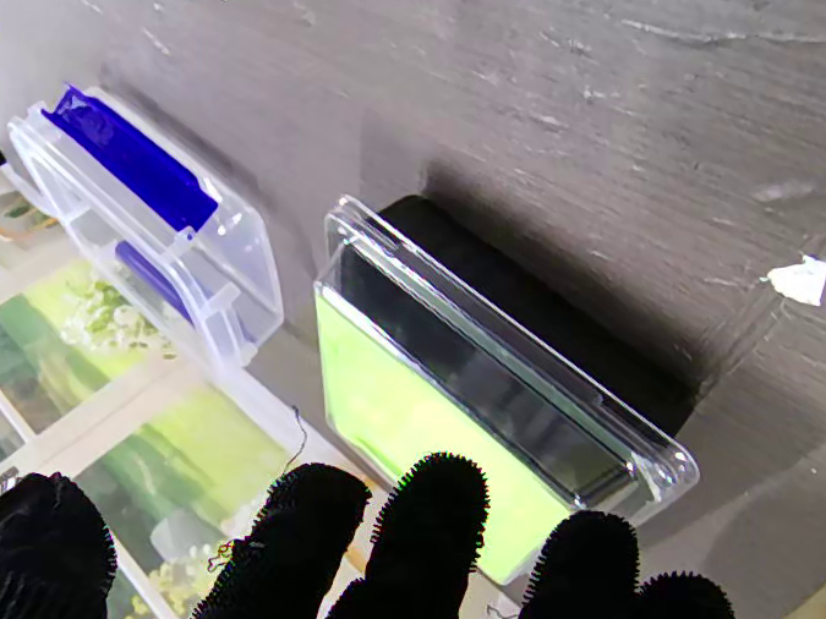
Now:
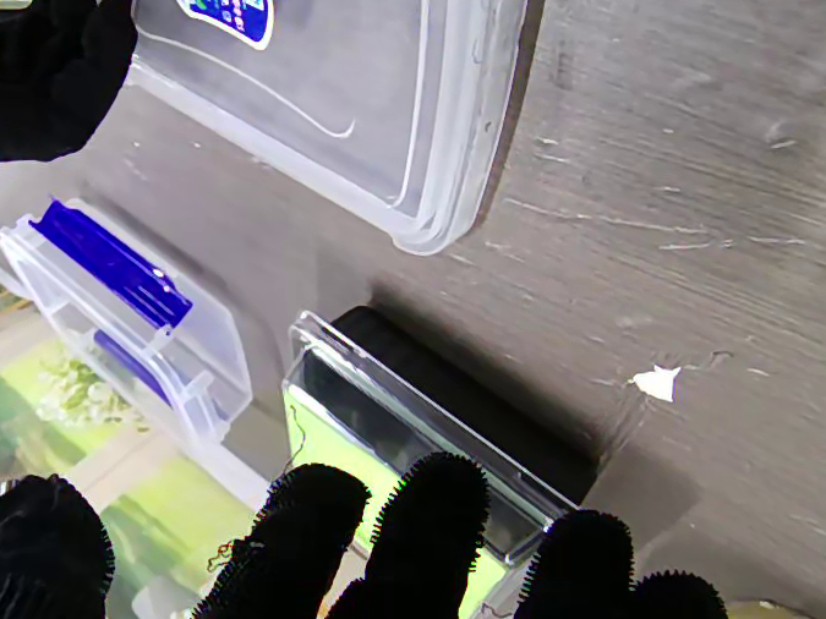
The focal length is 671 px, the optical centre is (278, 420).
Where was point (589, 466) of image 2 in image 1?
[685, 394]
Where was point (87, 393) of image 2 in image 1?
[113, 316]
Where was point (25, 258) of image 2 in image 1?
[40, 156]
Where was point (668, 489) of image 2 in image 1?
[789, 424]
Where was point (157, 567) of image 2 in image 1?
[178, 499]
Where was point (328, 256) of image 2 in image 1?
[376, 133]
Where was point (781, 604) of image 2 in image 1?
out of view
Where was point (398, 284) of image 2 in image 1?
[461, 163]
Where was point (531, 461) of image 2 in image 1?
[615, 385]
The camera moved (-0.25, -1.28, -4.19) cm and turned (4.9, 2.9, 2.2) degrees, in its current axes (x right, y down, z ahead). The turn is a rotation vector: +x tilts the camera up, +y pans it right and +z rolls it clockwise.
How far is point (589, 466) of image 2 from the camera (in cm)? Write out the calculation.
In image 1: (685, 394)
Lens distortion: small
With the camera's turn undone = (685, 394) rotated by (-4.9, -2.9, -2.2) degrees = (639, 437)
Disparity in x = 639 - 589 = 50 px
Pixels from centre = 639 - 278 = 361 px
Depth = (focal length * move right - pixels from centre * move ahead) / disparity = (671 * (-0.25) - 361 * (-4.19)) / 50 = (-167.75 - (-1512.59)) / 50 = 1344.84 / 50 = 26.9 cm
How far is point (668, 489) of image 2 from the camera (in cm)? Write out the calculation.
In image 1: (789, 424)
Lens distortion: small
With the camera's turn undone = (789, 424) rotated by (-4.9, -2.9, -2.2) degrees = (740, 462)
Disparity in x = 740 - 668 = 72 px
Pixels from centre = 740 - 278 = 462 px
Depth = (focal length * move right - pixels from centre * move ahead) / disparity = (671 * (-0.25) - 462 * (-4.19)) / 72 = (-167.75 - (-1935.78)) / 72 = 1768.03 / 72 = 24.6 cm
